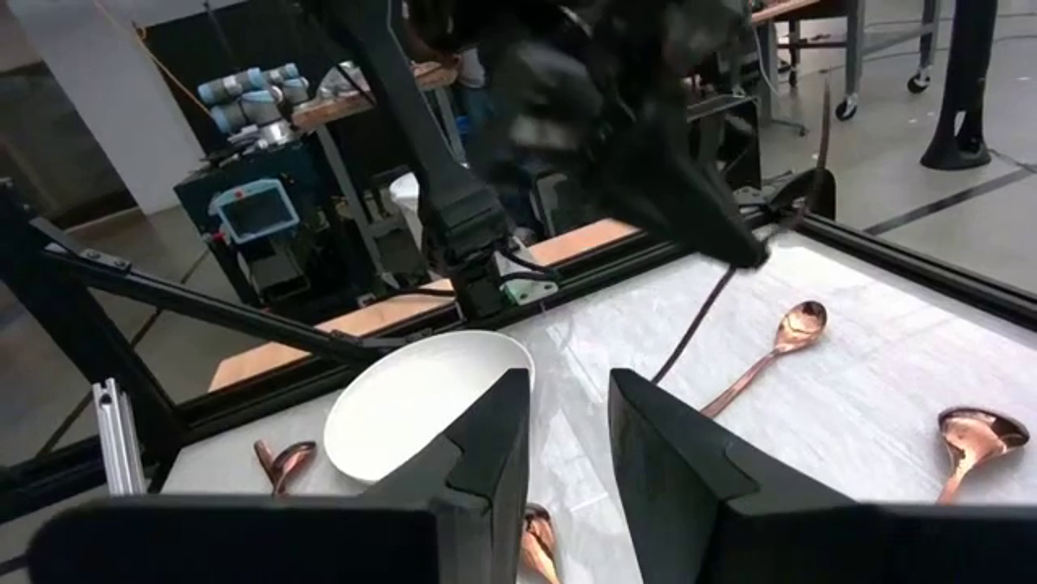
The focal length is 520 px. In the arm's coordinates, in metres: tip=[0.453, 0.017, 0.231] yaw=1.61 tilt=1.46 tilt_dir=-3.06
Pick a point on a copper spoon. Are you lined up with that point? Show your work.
Copper spoon: at (538, 532)
Where the gripper would land if lowered straight down: below the image
Error right in the image ≈ -0.072 m
Error up in the image ≈ 0.144 m
Image right, in the arm's axes = (cos(yaw), sin(yaw)) = (cos(1.61), sin(1.61)) = (-0.039, 0.999)
Image up, in the arm's axes = (-sin(yaw), cos(yaw)) = (-0.999, -0.039)
Move = error right × image right + error up × image up = -0.072 × (-0.039, 0.999) + 0.144 × (-0.999, -0.039) = (-0.141, -0.078) m
Target = tip + move = (0.453, 0.017) + (-0.141, -0.078) = (0.312, -0.061) m
Length of the move = √((-0.141)² + (-0.078)²) = 0.161 m
Lined up (within 0.02 m)? 0.161 ≥ 0.02, so no
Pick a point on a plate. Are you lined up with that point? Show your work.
Plate: at (415, 390)
Where the gripper would land if lowered straight down: below the image
Error right in the image ≈ -0.189 m
Error up in the image ≈ 0.325 m
Image right, in the arm's axes = (cos(yaw), sin(yaw)) = (cos(1.61), sin(1.61)) = (-0.039, 0.999)
Image up, in the arm's axes = (-sin(yaw), cos(yaw)) = (-0.999, -0.039)
Move = error right × image right + error up × image up = -0.189 × (-0.039, 0.999) + 0.325 × (-0.999, -0.039) = (-0.317, -0.201) m
Target = tip + move = (0.453, 0.017) + (-0.317, -0.201) = (0.136, -0.184) m
Length of the move = √((-0.317)² + (-0.201)²) = 0.375 m
Lined up (within 0.02 m)? 0.375 ≥ 0.02, so no
